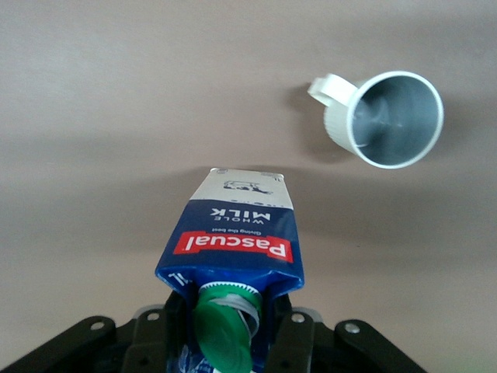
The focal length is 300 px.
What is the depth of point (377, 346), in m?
0.099
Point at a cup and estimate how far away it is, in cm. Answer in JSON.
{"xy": [385, 118], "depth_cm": 34.1}
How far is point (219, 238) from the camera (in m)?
0.157
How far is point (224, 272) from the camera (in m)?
0.135
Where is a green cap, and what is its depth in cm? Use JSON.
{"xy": [221, 333], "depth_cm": 12.4}
